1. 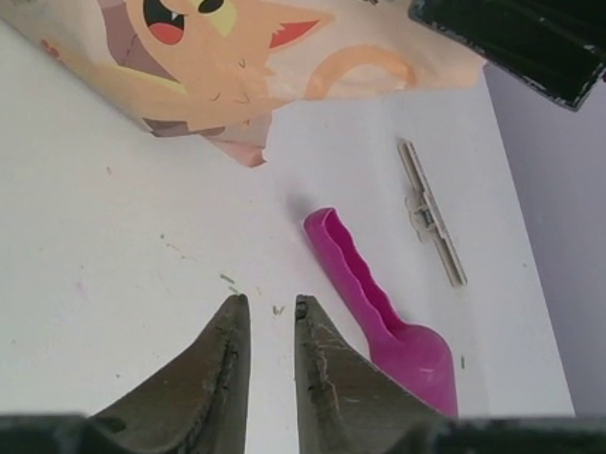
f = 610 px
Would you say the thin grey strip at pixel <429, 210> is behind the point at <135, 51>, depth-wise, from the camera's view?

yes

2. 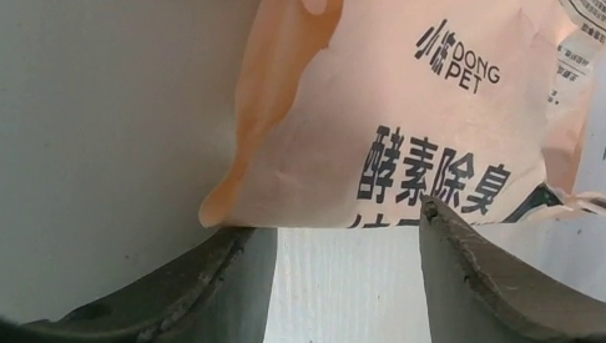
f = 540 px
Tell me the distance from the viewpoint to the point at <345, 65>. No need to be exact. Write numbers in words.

five inches

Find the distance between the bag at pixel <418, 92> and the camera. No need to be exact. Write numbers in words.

six inches

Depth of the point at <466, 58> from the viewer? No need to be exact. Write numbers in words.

seven inches

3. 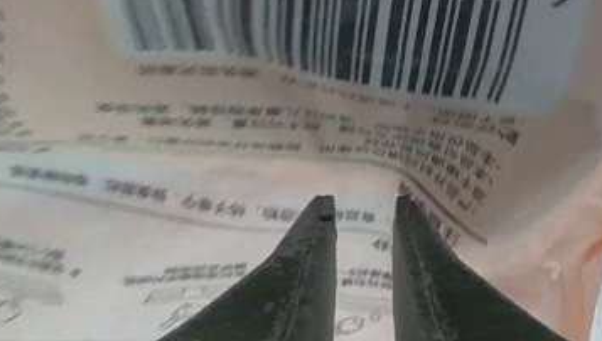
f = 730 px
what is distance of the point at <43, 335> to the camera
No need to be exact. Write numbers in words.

eight inches

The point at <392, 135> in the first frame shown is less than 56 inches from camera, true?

yes

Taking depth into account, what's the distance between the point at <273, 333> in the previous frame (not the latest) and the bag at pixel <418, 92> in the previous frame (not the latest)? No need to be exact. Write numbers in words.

three inches

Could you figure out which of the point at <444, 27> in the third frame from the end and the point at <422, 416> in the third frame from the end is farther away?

the point at <444, 27> in the third frame from the end

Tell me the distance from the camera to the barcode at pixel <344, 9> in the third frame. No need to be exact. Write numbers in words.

four inches

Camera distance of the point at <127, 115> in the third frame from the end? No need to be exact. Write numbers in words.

fifteen inches

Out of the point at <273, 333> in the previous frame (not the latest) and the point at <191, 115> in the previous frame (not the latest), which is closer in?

the point at <191, 115> in the previous frame (not the latest)

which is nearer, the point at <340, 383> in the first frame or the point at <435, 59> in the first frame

the point at <340, 383> in the first frame

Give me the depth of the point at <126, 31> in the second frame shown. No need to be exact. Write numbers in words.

four inches

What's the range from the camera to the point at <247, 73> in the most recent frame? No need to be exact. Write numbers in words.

five inches

